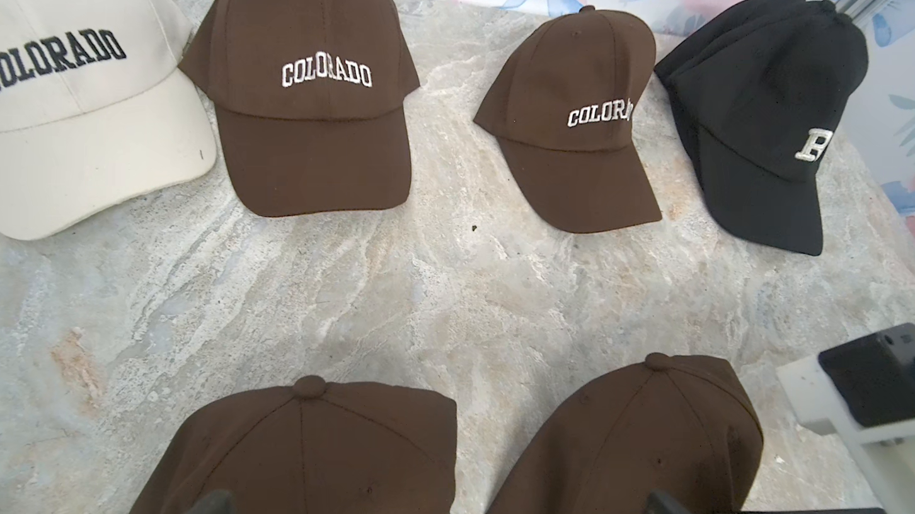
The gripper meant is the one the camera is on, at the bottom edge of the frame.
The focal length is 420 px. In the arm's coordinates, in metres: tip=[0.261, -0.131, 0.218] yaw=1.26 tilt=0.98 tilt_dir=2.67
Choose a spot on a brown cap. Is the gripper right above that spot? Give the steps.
Brown cap: pixel (660, 425)
Spot straight below the gripper: (378, 508)
Gap right in the image ≈ 0.167 m
Gap up in the image ≈ 0.041 m
Image right, in the arm's axes = (cos(yaw), sin(yaw)) = (cos(1.26), sin(1.26)) = (0.306, 0.952)
Image up, in the arm's axes = (-sin(yaw), cos(yaw)) = (-0.952, 0.306)
Move = gap right × image right + gap up × image up = 0.167 × (0.306, 0.952) + 0.041 × (-0.952, 0.306) = (0.012, 0.172) m
Goal = tip + move = (0.261, -0.131) + (0.012, 0.172) = (0.273, 0.041) m
Length of the move = √(0.012² + 0.172²) = 0.172 m
Lined up (within 0.02 m)? 0.172 ≥ 0.02, so no
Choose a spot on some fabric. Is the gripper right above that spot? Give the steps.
Fabric: pixel (299, 60)
Spot straight below the gripper: (378, 508)
Gap right in the image ≈ -0.081 m
Gap up in the image ≈ 0.290 m
Image right, in the arm's axes = (cos(yaw), sin(yaw)) = (cos(1.26), sin(1.26)) = (0.306, 0.952)
Image up, in the arm's axes = (-sin(yaw), cos(yaw)) = (-0.952, 0.306)
Move = gap right × image right + gap up × image up = -0.081 × (0.306, 0.952) + 0.290 × (-0.952, 0.306) = (-0.301, 0.012) m
Goal = tip + move = (0.261, -0.131) + (-0.301, 0.012) = (-0.040, -0.119) m
Length of the move = √((-0.301)² + 0.012²) = 0.301 m
Lined up (within 0.02 m)? 0.301 ≥ 0.02, so no
